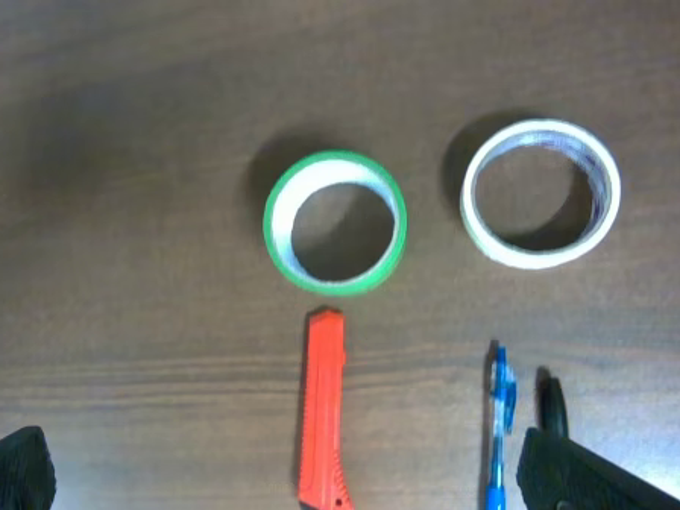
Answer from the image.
Q: Is the blue pen at (x=501, y=372) still farther away than 0.1 m along the line the tool tip is pointing? (yes/no)
A: Yes.
Q: Relative to the gripper's current aim, how far over and up or down is the orange cutter at (x=322, y=492) (m)?
A: Right by 0.021 m, down by 0.203 m.
Q: how much to move the arm left or right and up or down so it lines up with the white tape roll at (x=556, y=135)
Give it in m.
A: Right by 0.168 m, up by 0.021 m.
Q: From fingertips to the green tape roll at (x=333, y=167), what's the distance (m)?
A: 0.253 m.
Q: What lateral offset do the fingertips have to make up to be aligned with the blue pen at (x=501, y=372) (m)?
A: Right by 0.136 m.
